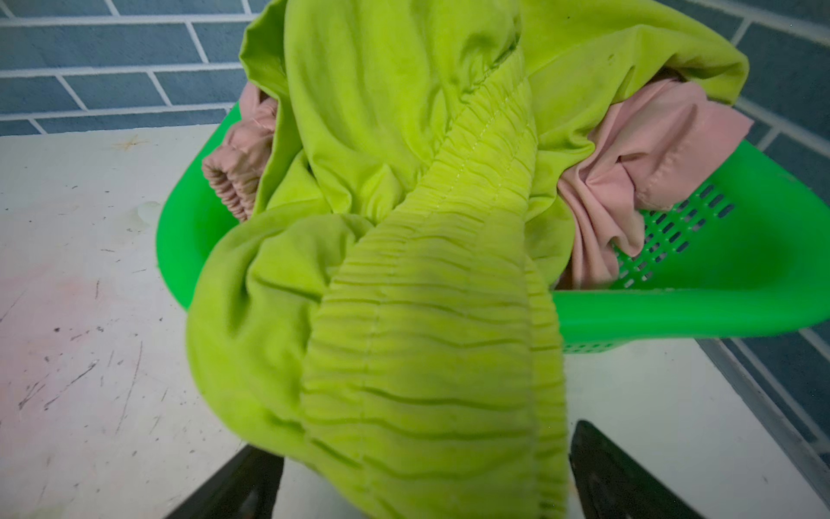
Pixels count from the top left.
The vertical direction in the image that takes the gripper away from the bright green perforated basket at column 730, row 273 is down.
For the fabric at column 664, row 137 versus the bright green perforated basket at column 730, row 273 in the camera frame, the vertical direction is up.
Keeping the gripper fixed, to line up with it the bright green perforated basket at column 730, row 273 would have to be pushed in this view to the left.
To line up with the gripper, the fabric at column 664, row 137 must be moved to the left in this image.
